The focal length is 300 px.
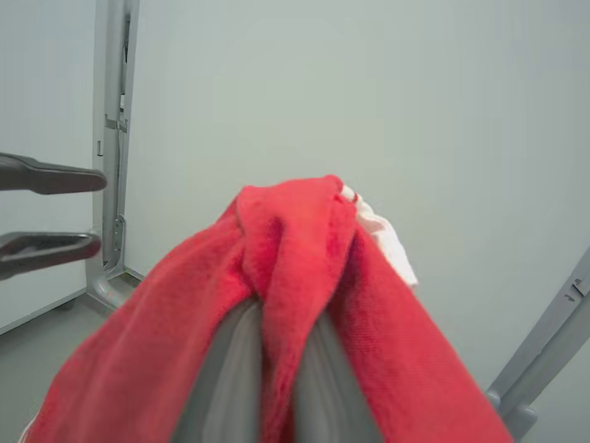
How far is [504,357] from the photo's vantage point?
0.58 meters

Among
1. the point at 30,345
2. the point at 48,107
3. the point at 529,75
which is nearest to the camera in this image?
the point at 529,75

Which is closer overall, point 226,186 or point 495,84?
point 495,84

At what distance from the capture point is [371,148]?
1.918ft

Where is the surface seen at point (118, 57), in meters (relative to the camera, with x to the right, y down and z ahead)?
(-0.397, -0.371, 0.661)

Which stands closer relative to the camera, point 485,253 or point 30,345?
point 485,253

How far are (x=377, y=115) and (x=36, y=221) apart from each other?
72.2 centimetres

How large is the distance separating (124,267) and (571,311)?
1.09m

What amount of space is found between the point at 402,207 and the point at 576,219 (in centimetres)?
26.4

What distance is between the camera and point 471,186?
0.55 m

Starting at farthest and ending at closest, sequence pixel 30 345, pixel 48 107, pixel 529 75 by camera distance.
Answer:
pixel 30 345 → pixel 48 107 → pixel 529 75

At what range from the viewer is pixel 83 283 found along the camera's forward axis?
752 mm

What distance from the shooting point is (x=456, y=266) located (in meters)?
0.58

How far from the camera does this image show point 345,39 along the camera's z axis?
54.8cm

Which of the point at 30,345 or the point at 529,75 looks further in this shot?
the point at 30,345

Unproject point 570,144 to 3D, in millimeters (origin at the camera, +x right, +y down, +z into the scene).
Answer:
(417, -117, 483)

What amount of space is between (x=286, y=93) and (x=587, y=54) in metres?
0.46

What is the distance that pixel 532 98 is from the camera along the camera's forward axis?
19.09 inches

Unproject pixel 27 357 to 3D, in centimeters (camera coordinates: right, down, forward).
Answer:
(-63.1, 31.8, 61.3)

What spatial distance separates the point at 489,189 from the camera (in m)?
0.54

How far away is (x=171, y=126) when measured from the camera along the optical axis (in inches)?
28.48

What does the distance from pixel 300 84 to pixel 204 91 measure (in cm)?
22.2

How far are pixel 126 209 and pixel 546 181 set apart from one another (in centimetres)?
95.4
